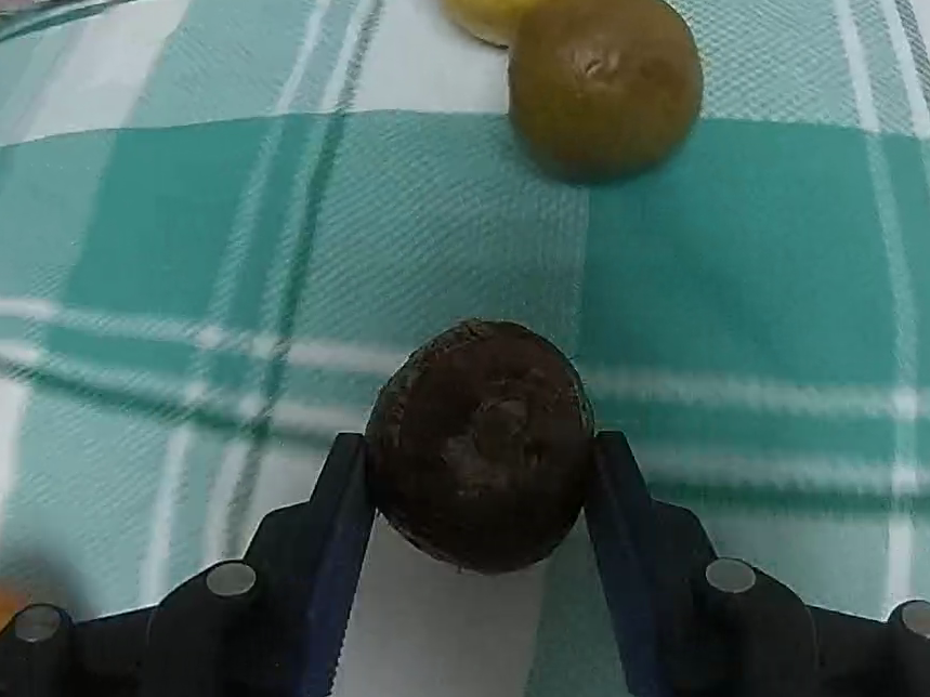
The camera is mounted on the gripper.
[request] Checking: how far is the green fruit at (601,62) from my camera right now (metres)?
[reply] That's 0.132 metres.
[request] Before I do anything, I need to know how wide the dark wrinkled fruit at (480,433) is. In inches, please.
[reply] It measures about 1.5 inches.
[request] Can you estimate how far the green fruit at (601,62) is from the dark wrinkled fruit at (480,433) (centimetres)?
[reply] Around 7.9 centimetres, point to point.
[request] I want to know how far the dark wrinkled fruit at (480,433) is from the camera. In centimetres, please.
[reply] Roughly 11.1 centimetres from the viewpoint.
